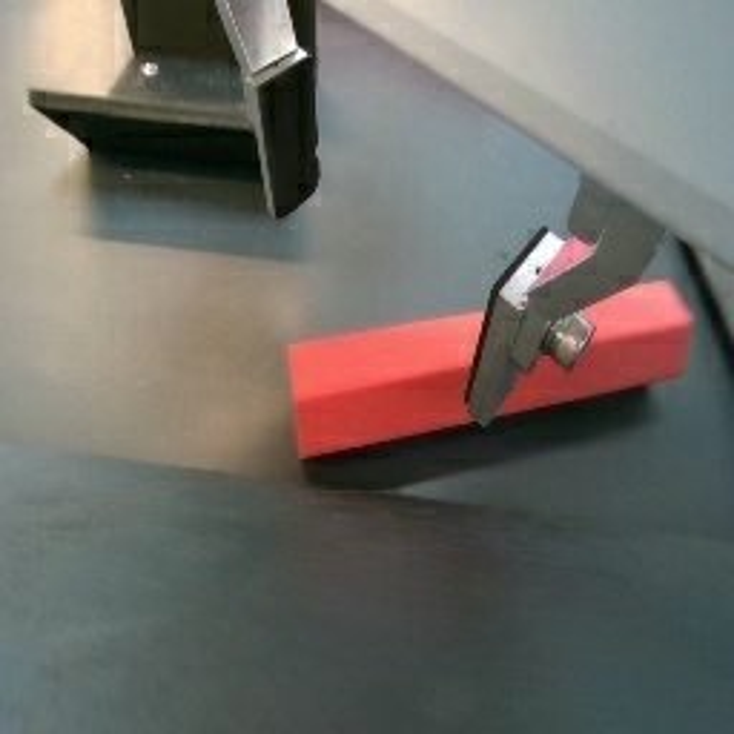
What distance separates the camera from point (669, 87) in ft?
0.19

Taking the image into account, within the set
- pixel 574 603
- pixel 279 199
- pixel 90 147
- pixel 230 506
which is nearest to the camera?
pixel 574 603

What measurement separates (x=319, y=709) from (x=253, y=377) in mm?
122

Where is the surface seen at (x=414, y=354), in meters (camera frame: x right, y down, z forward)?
(0.019, -0.003, 0.152)

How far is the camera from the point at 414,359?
0.15m

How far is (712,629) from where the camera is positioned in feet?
0.34

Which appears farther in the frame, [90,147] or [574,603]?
[90,147]

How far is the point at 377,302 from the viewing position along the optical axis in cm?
20.3

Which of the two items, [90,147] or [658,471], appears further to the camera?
[90,147]

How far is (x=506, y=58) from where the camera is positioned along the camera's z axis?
0.07m

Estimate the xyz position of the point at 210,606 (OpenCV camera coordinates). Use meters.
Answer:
(-0.030, 0.037, 0.091)

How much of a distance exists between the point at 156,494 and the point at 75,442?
57 mm

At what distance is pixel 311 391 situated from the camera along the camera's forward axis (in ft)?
0.47

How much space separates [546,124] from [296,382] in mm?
97

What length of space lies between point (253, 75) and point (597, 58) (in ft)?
0.35

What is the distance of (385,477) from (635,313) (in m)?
0.10

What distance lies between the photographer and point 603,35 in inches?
2.38

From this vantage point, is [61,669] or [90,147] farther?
[90,147]

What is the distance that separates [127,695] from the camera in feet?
0.23

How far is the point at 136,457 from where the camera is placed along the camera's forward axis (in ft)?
0.53

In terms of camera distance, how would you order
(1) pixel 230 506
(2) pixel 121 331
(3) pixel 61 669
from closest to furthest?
(3) pixel 61 669
(1) pixel 230 506
(2) pixel 121 331

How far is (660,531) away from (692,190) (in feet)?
0.43

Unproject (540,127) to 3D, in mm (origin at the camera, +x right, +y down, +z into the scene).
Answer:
(29, -28, 70)
